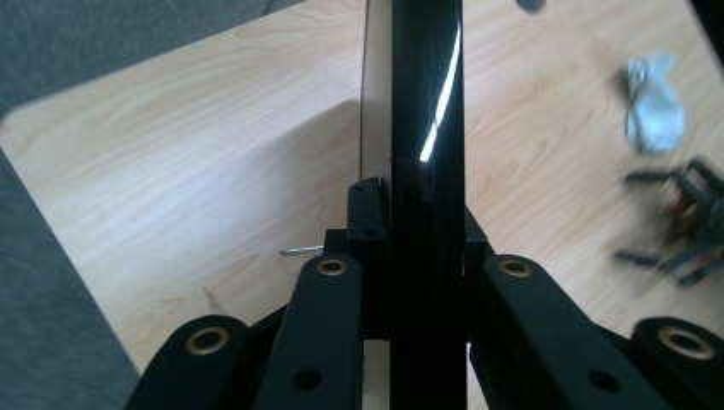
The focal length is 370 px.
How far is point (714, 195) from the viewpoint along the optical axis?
1.308ft

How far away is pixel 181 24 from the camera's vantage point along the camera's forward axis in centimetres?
95.1

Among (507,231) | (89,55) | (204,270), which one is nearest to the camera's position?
(204,270)

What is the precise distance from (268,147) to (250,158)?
0.064ft

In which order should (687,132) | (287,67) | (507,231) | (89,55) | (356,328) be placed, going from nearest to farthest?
(356,328) < (287,67) < (507,231) < (687,132) < (89,55)

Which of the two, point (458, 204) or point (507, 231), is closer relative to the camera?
point (458, 204)

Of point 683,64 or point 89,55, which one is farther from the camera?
point 89,55

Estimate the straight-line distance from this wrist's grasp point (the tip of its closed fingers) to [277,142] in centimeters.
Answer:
25.9

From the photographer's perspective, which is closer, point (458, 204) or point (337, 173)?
point (458, 204)

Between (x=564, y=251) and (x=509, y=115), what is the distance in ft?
0.56

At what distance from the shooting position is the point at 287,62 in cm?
35.6

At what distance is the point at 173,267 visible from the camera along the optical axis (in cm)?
31.4

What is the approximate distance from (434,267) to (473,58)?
0.40 metres

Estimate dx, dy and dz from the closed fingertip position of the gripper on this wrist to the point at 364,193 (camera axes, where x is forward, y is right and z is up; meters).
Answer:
(0.003, -0.009, 0.005)

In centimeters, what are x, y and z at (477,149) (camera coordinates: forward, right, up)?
(40.4, 12.6, 6.1)

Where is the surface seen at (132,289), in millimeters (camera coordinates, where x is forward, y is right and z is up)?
(304, -190, -70)

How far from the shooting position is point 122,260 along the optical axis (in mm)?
304

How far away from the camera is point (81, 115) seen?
30.4 cm

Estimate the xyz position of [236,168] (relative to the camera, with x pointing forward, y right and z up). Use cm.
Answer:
(33.5, -11.4, 3.3)

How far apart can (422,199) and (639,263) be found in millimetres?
473

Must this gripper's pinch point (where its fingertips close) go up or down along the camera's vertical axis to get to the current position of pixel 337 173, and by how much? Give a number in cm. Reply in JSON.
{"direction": "up", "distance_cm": 3.3}

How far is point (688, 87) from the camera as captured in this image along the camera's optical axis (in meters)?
0.50

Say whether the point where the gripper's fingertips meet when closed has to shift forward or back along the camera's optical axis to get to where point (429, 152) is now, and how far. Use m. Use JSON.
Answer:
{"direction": "back", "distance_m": 0.034}

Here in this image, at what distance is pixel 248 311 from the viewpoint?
328mm

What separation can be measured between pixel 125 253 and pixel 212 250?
0.222 ft

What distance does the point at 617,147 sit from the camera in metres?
0.46

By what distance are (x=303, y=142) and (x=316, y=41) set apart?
10.3cm
